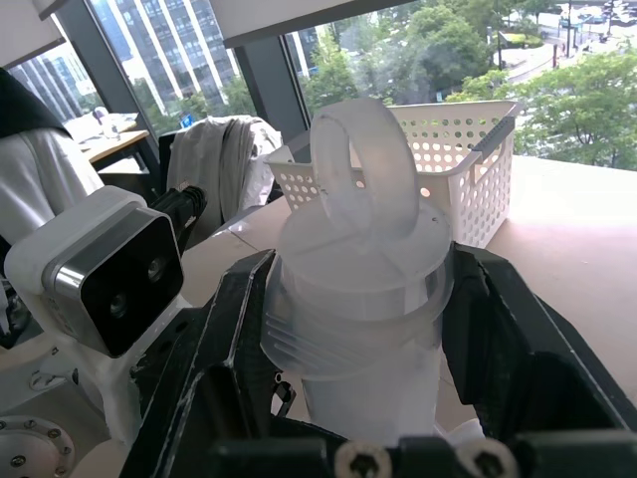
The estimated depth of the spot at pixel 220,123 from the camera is 1.05 metres.
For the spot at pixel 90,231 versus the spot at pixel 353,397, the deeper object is the spot at pixel 90,231.
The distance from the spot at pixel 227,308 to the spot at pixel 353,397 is 0.04 metres.
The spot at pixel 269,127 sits 1.02 metres from the camera.
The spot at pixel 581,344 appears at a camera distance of 0.06 metres.
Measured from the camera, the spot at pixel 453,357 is 0.08 metres away.
